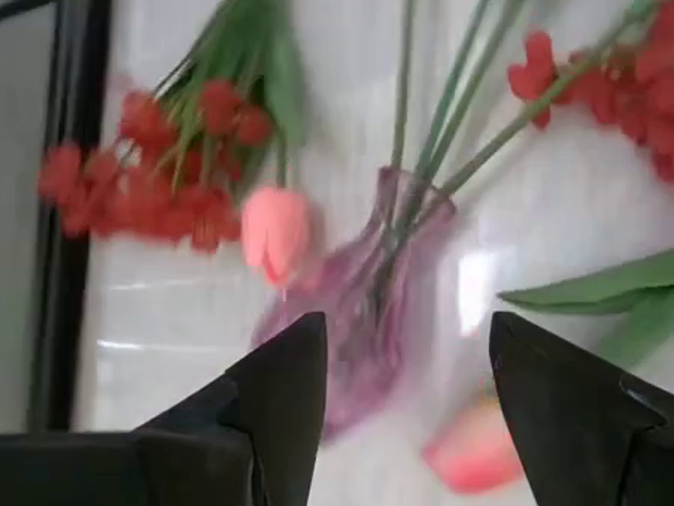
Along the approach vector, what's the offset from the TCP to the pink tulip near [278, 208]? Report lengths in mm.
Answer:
117 mm
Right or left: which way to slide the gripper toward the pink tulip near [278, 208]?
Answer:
left
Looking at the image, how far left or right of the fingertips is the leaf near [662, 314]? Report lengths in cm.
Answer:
right: 10 cm
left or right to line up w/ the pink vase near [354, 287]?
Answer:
left
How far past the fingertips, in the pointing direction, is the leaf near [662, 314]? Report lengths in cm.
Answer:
6 cm
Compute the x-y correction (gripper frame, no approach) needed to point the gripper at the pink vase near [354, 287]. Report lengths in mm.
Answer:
left: 15 mm, down: 34 mm
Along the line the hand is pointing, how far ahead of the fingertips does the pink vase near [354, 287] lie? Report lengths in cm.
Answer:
10 cm
